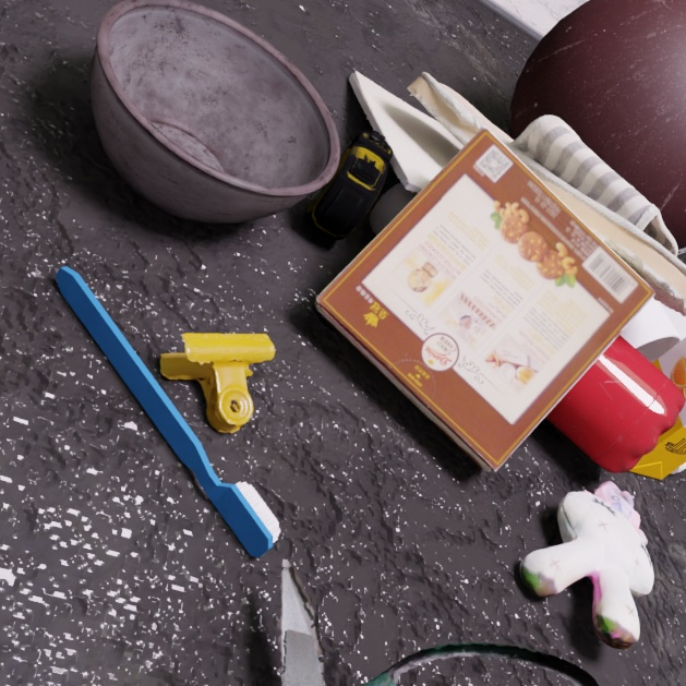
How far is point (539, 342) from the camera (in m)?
0.623
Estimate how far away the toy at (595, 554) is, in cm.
59.8
